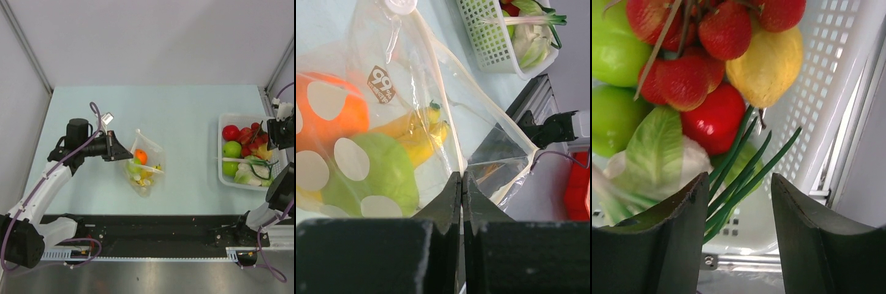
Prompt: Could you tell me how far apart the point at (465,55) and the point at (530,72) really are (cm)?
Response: Just about 13.5 cm.

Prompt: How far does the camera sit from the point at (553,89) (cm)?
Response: 79.0 cm or so.

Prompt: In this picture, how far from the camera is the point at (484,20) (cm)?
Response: Approximately 41.0 cm.

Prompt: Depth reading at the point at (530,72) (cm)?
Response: It's 46.0 cm away.

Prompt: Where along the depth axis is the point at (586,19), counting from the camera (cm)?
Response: That's 61.7 cm.

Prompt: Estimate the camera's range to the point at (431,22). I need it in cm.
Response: 42.5 cm.

